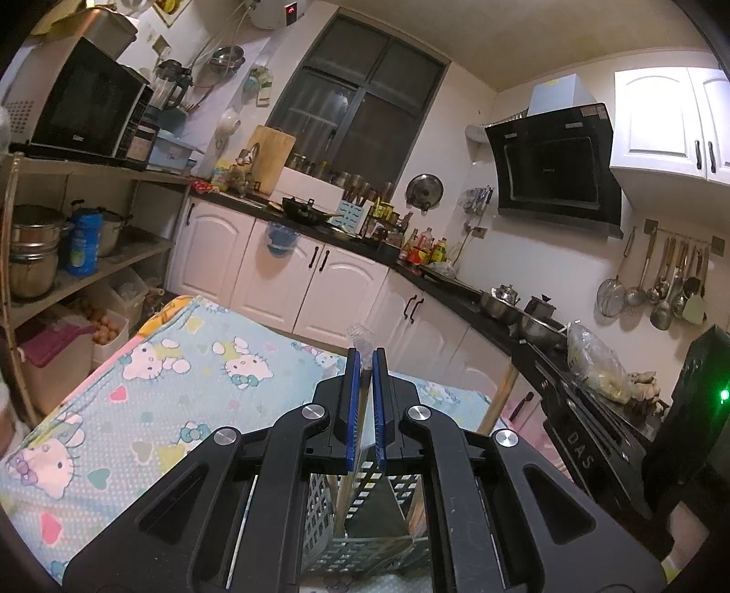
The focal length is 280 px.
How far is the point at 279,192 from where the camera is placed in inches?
73.22

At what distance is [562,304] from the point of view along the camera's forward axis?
1.075 meters

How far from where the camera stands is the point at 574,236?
3.583 feet

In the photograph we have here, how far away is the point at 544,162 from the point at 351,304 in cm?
135.4

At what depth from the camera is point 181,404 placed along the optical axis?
275mm

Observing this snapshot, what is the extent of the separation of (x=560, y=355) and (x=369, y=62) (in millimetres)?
2494

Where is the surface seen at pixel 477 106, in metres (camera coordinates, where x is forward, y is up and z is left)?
(1.998, 1.664, -1.016)

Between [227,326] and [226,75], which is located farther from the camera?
[226,75]

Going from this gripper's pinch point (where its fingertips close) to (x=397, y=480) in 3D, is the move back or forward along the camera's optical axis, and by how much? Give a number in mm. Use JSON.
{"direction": "forward", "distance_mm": 77}

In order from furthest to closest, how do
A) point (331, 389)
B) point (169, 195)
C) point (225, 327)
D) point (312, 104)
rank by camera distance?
point (312, 104) > point (169, 195) > point (225, 327) > point (331, 389)

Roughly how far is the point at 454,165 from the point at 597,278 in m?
1.558

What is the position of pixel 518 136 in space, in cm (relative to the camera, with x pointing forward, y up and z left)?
(119.2, 83.9, -83.9)

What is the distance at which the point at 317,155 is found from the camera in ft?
6.449

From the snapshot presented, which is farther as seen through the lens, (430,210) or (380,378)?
(430,210)

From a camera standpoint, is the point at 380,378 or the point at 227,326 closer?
the point at 380,378

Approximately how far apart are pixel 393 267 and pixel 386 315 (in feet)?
0.983

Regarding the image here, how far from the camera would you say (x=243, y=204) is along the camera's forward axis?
4.427 ft

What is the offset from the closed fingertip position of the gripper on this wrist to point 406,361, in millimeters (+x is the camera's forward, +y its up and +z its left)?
(1062, -274, -184)

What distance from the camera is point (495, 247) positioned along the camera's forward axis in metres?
1.649

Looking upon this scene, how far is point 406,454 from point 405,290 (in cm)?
135.7

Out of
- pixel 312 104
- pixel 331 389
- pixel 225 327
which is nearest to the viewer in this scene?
pixel 331 389

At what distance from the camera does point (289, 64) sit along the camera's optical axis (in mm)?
1574

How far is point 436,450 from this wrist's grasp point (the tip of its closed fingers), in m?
0.070

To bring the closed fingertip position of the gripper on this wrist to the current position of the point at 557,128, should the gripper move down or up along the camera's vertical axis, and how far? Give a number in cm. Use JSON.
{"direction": "up", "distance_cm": 79.1}

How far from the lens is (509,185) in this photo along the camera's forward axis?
1.447 meters

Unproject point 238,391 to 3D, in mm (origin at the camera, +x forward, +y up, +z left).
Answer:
(356, -143, 179)

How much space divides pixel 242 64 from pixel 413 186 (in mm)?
1561
